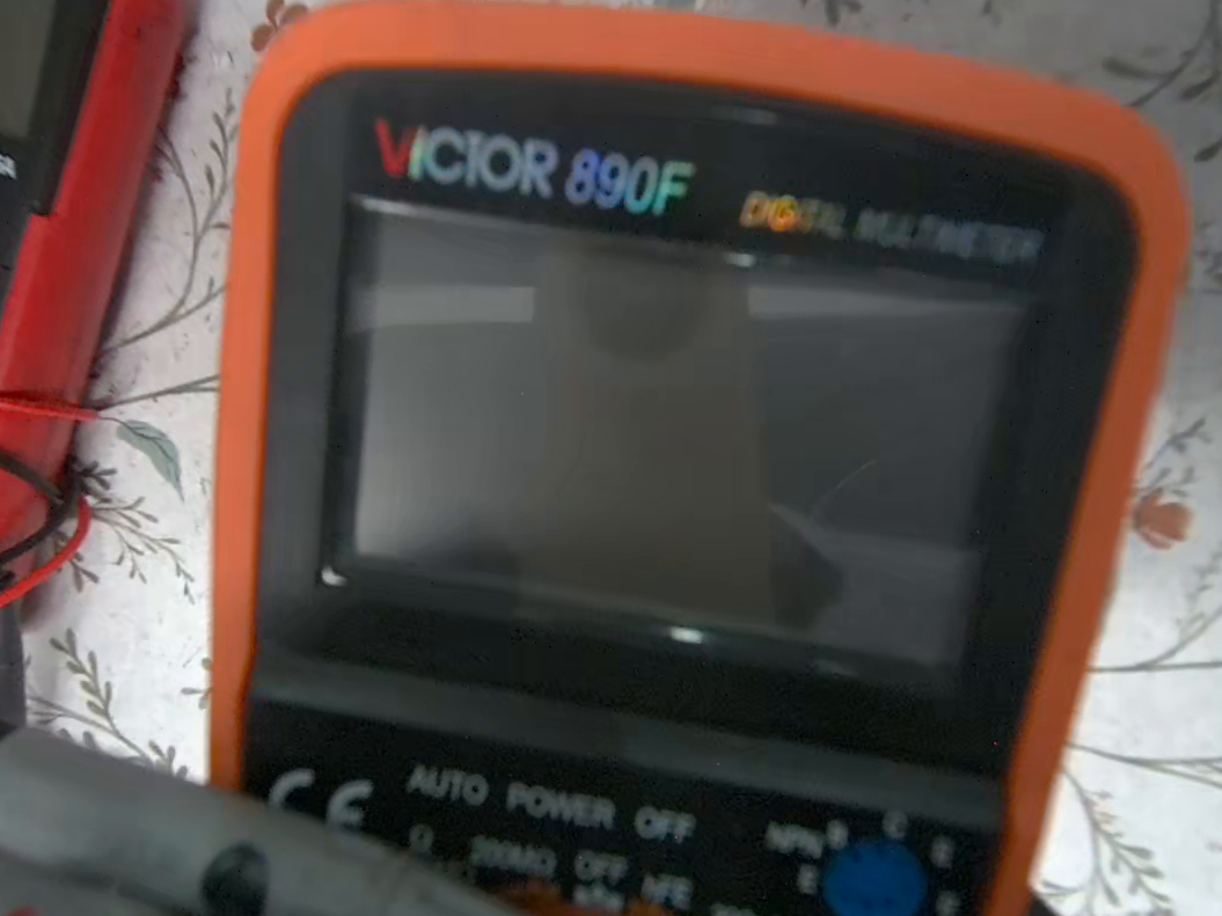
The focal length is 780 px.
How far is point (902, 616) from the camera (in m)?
0.069
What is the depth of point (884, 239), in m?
0.066
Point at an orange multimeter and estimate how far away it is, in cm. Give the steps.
Position in the image: (701, 312)
Edges: (220, 422), (1095, 629)
Size in pixels = sqrt((1095 - 220)^2 + (629 - 422)^2) = 899 px
Real size ≈ 7.9 cm
Distance from the camera = focal length * real size / size in pixels = 780 * 7.9 / 899 = 6.9 cm
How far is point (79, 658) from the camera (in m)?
0.226
